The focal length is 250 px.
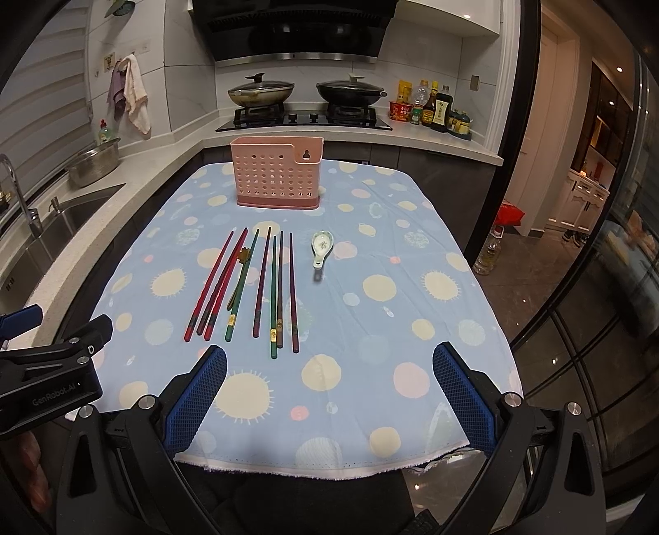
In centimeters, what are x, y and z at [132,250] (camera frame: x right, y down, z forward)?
(-40.6, -5.4, 40.5)

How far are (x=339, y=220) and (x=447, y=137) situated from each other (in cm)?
93.9

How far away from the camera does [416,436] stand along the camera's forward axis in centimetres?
22.5

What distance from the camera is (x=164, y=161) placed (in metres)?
0.642

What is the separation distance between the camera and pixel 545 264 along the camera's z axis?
5.498 feet

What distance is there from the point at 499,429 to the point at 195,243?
49.5 cm

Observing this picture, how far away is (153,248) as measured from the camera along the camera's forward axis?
0.410 m

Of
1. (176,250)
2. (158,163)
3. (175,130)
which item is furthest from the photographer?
(175,130)

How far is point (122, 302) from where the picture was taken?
31.8cm

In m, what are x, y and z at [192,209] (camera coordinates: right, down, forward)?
(-0.319, -0.156, 0.516)

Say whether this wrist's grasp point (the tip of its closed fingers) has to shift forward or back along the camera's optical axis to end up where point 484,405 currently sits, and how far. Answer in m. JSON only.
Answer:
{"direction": "back", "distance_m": 0.063}

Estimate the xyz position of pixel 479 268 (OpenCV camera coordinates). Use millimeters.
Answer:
(988, -54, 1502)

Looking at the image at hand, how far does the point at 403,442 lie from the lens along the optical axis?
0.221 metres

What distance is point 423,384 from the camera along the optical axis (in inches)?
10.70

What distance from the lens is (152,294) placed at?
0.337m

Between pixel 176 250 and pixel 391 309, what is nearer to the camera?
pixel 391 309

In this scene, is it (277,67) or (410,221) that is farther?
(277,67)

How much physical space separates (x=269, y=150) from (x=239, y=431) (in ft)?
1.510

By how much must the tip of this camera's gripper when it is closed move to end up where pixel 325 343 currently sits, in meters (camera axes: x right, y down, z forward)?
(-0.008, 0.046, 0.180)

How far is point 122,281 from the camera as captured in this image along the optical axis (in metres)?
0.348

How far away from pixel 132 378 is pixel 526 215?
2784mm

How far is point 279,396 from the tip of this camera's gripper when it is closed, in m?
0.167

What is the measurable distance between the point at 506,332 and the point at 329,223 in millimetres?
1294

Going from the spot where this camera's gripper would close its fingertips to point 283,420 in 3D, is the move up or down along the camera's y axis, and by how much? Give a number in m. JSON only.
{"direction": "down", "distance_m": 0.115}

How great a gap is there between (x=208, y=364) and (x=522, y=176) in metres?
2.638

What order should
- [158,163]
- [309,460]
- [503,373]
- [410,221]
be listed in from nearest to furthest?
[309,460] < [503,373] < [410,221] < [158,163]

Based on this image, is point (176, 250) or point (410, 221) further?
point (410, 221)
